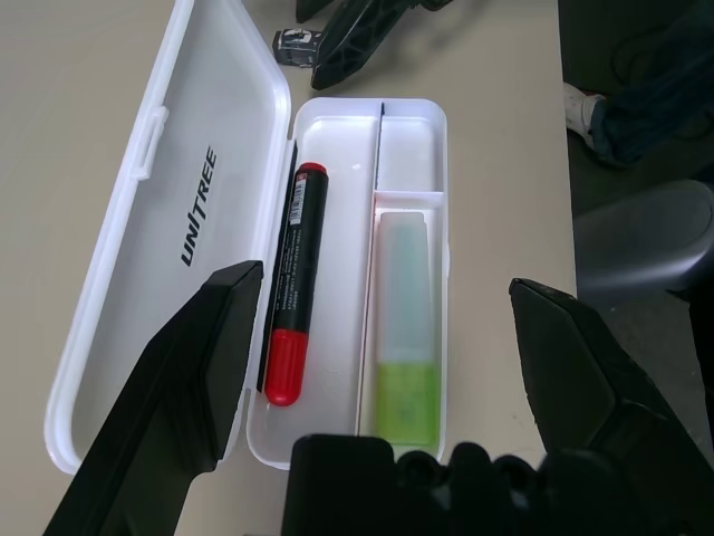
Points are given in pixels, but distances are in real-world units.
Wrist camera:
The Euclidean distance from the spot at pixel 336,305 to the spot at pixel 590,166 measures 107cm.
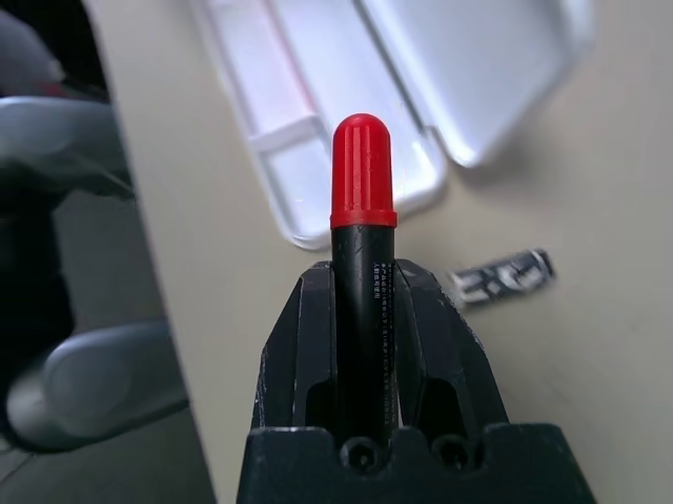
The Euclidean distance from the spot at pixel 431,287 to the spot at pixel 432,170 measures 12cm.
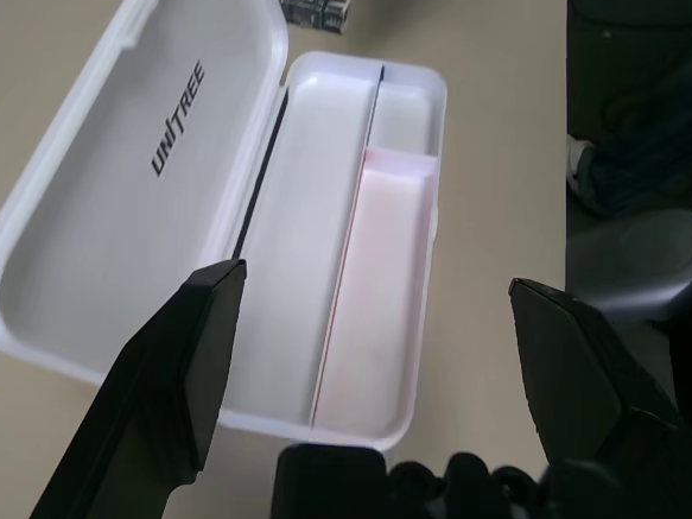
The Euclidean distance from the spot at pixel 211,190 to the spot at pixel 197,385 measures 13cm.
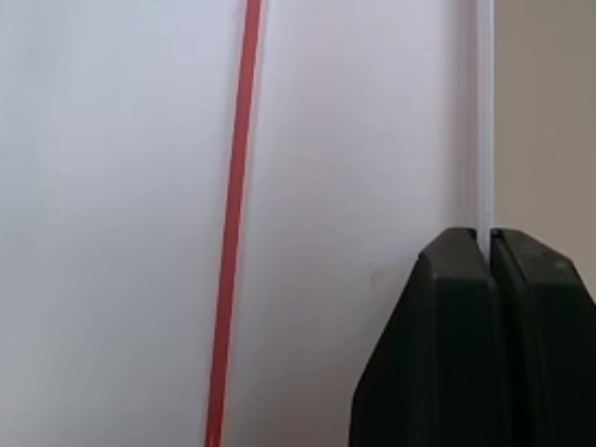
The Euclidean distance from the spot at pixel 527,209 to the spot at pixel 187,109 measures 6cm.
